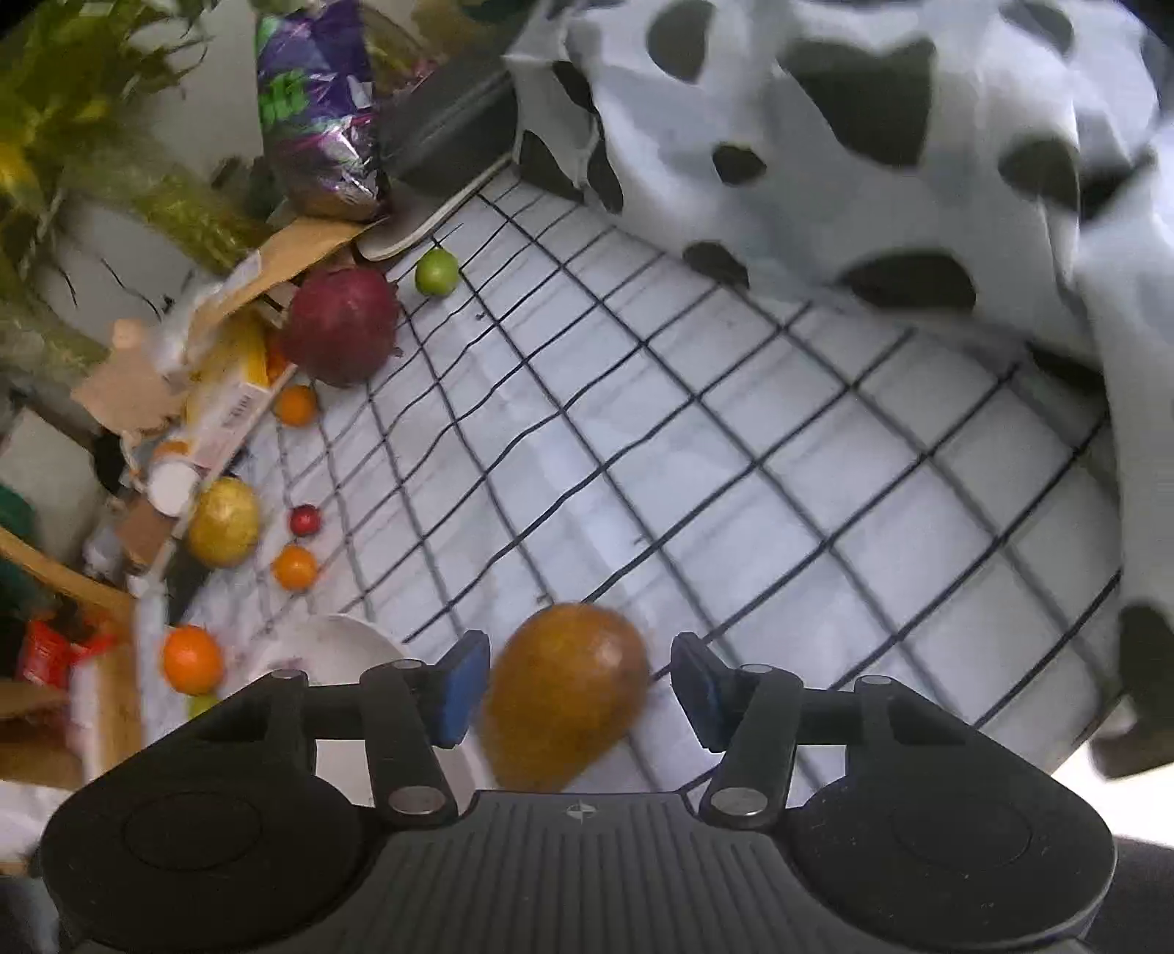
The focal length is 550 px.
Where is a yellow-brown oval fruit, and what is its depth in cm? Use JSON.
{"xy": [569, 684], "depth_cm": 16.1}
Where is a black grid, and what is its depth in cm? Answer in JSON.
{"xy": [515, 233], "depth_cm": 30.6}
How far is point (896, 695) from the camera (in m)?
0.08
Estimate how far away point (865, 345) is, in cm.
17.9
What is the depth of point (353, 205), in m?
0.35
